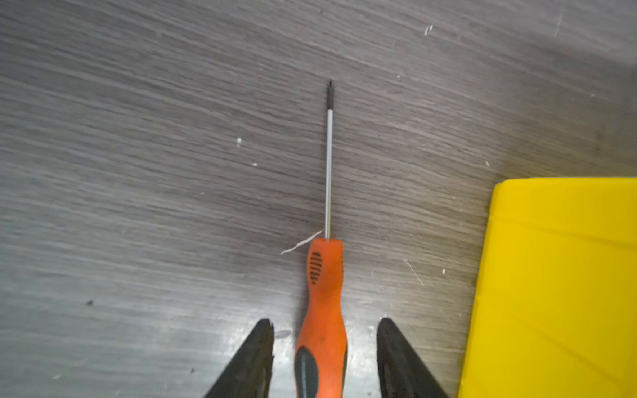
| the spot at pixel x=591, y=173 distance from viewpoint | 5.8 in |
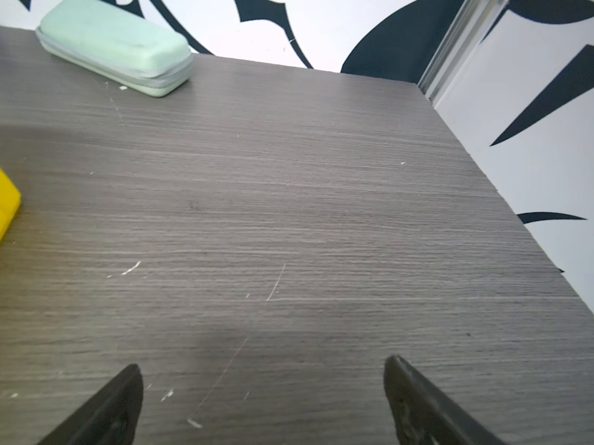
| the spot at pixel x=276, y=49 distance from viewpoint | 14.3 in |
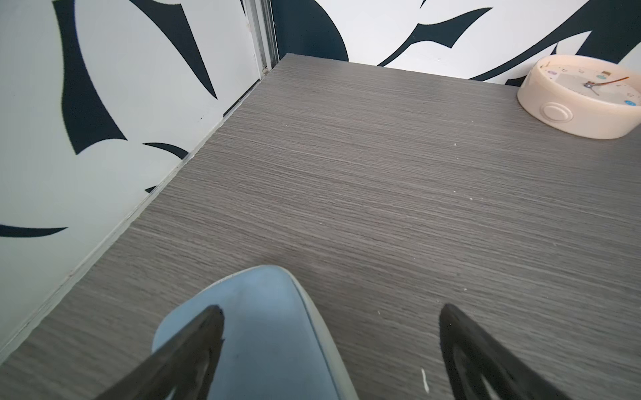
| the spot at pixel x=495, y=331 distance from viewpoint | 5.7 in |
